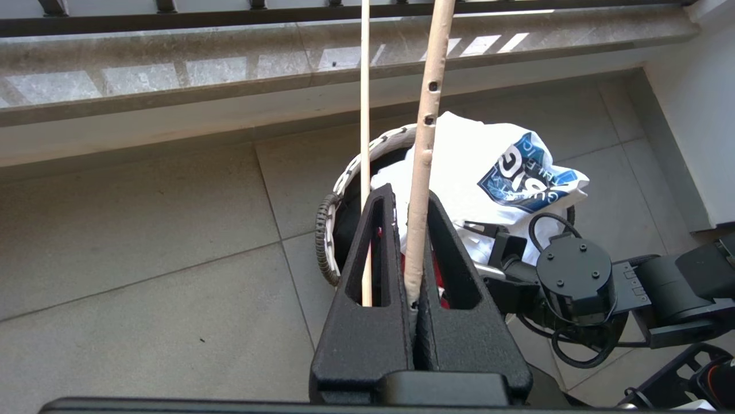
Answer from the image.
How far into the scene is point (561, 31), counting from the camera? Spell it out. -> Thirty-five inches.
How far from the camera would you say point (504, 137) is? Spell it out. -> Twenty-two inches.
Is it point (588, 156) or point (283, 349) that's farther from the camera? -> Point (588, 156).
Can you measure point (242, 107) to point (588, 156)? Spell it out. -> Forty-four inches.
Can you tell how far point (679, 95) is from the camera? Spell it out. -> Forty-nine inches.
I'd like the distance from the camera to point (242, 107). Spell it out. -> Twenty-eight inches.
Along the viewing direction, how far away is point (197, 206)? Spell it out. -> Thirty-two inches.
